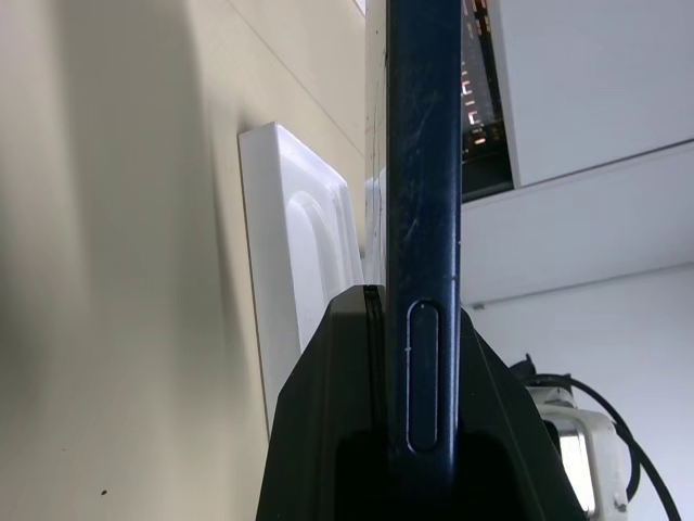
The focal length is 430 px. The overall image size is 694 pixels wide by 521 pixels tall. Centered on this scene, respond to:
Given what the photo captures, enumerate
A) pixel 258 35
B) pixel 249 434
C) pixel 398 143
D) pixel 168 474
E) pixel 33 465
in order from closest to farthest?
pixel 398 143 → pixel 33 465 → pixel 168 474 → pixel 249 434 → pixel 258 35

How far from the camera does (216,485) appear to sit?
0.480 feet

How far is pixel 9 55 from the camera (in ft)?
0.380

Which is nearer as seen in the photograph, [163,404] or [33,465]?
[33,465]

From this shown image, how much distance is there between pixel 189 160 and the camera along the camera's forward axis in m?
0.177

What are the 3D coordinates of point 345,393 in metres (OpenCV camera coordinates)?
(0.000, 0.019, 0.064)

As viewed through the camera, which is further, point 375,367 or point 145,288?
point 145,288

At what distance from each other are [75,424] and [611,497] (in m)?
0.207

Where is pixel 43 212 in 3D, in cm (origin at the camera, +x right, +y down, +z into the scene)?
(-8.2, -1.4, 11.5)

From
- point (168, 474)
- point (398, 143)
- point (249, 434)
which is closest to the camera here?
point (398, 143)

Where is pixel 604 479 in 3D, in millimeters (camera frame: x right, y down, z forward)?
(112, 94, 184)

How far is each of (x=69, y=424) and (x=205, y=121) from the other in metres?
0.137

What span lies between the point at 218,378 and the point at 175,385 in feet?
0.074

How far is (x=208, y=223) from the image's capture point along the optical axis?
0.180m

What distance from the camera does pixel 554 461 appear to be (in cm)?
5.9

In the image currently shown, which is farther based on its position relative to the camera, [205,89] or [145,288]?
[205,89]

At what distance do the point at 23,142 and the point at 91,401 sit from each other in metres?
0.072

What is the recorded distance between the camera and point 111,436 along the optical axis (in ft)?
0.383

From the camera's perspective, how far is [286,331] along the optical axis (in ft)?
0.656

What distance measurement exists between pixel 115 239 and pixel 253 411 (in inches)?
3.47

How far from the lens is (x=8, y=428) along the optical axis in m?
0.095

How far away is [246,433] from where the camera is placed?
0.169m

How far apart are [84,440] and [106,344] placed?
0.085 ft
